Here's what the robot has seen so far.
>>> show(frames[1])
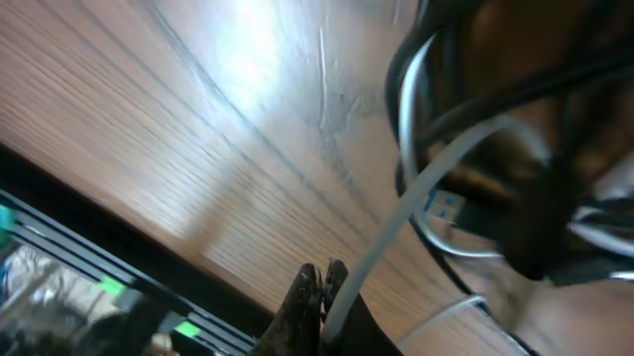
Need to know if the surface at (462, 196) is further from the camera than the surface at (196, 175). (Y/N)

N.

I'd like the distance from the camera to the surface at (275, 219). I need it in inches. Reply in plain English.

Approximately 6.8 in.

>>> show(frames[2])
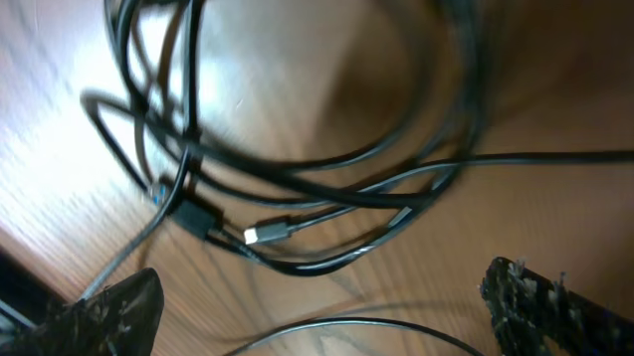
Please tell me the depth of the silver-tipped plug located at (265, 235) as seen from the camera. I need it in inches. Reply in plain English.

Somewhere near 7.8 in.

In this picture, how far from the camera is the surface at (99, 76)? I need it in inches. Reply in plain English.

Close to 6.1 in.

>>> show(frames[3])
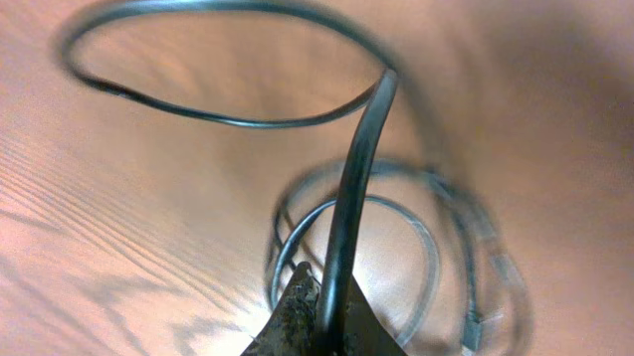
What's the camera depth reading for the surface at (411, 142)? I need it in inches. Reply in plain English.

10.5 in or so.

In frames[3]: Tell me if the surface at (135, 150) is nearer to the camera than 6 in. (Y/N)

N.

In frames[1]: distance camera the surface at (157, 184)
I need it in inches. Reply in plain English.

About 7.0 in from the camera.

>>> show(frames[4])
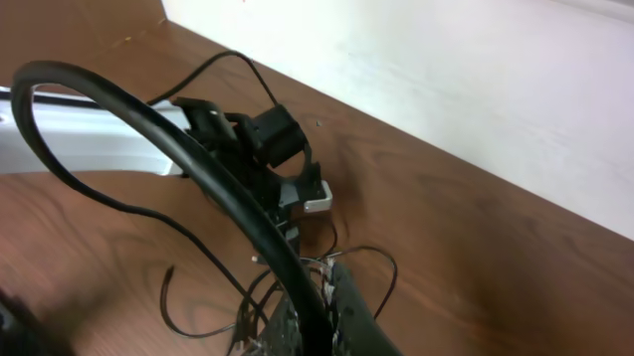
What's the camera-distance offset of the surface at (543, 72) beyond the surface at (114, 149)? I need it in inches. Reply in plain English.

Roughly 10.2 in.

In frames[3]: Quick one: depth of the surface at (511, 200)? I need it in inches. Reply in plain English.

Close to 9.7 in.

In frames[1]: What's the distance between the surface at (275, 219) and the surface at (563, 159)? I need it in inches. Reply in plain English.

They're about 5.0 in apart.

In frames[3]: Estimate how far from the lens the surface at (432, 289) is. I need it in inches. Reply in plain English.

9.9 in or so.

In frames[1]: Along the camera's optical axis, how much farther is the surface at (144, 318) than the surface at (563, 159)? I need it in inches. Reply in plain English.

About 4.1 in further away.

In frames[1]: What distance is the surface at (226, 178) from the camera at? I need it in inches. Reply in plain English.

Maybe 6.4 in.

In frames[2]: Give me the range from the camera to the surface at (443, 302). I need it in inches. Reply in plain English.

Roughly 9.2 in from the viewpoint.

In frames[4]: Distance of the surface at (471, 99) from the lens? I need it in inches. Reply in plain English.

25.0 in.

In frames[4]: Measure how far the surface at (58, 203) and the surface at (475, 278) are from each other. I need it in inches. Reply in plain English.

Looks like 32.1 in.

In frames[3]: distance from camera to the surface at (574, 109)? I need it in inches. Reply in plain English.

Looks like 9.7 in.

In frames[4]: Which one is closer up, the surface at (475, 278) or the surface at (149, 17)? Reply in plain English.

It looks like the surface at (475, 278) is nearer.

